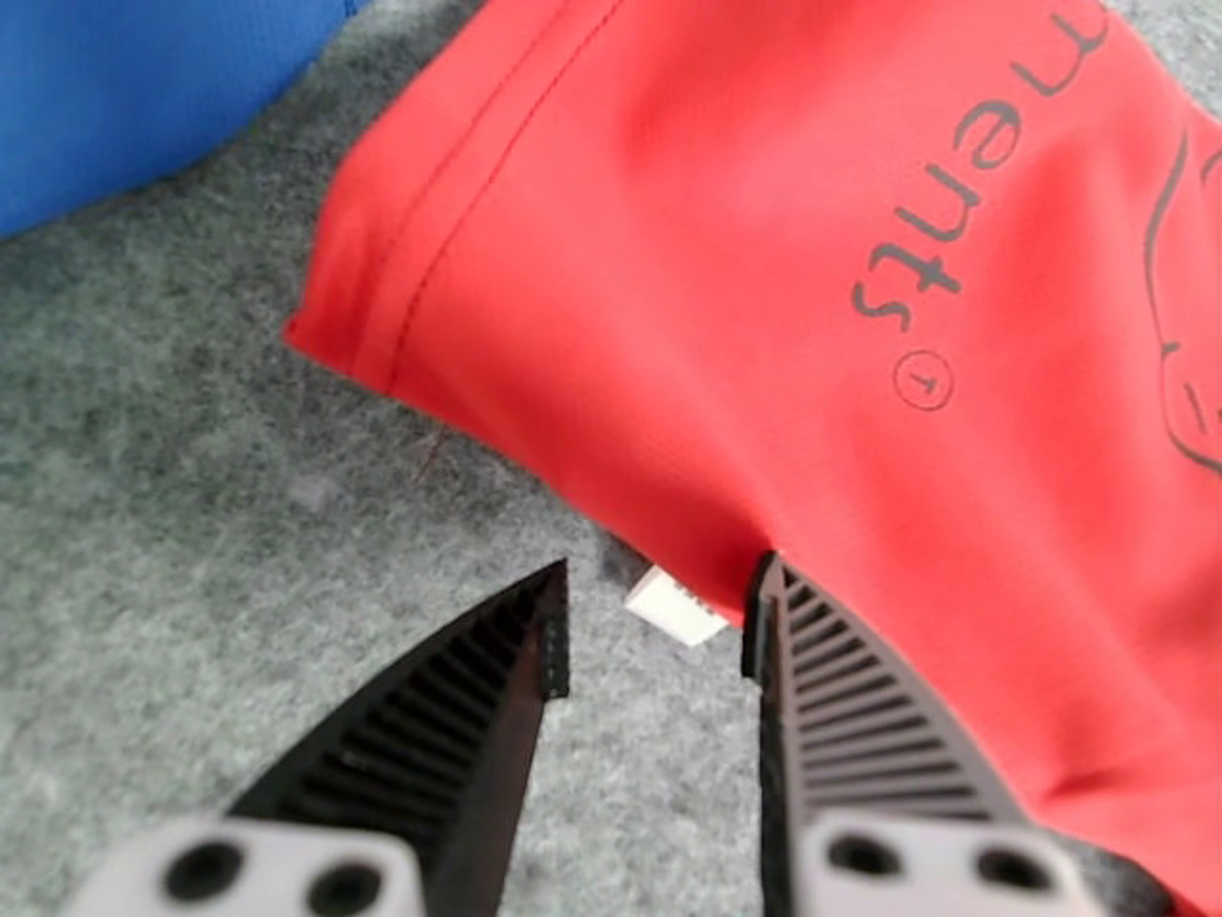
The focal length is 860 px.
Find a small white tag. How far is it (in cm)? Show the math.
Position in the image: (673, 602)
Edges: (638, 583), (706, 638)
Span in pixels = √((706 - 638)² + (638 - 583)²) = 87 px
True span ≈ 1.6 cm
Depth = focal length · true span / span in pixels = 860 · 1.6 / 87 = 15.8 cm
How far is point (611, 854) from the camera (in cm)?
14.5
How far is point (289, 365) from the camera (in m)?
0.144
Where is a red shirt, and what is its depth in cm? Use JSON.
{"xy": [802, 287], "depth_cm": 14.6}
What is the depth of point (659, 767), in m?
0.148
